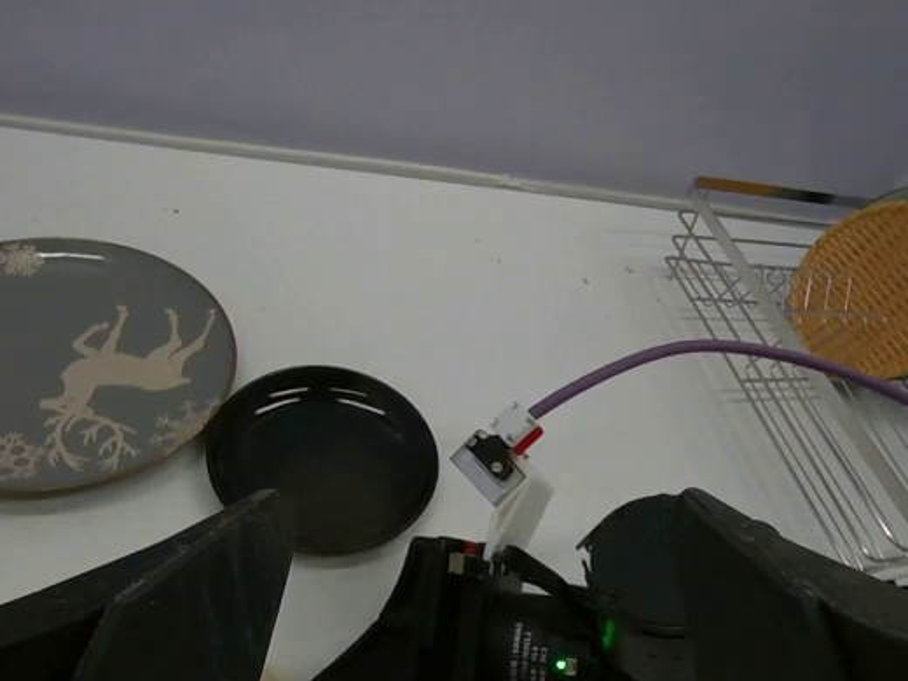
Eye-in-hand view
Measured from the fingertips, the glossy black plate @ <322, 435> is 34.6 centimetres away.
The gap between the jaw tips and the rack @ <896, 491> is about 42.9 centimetres.
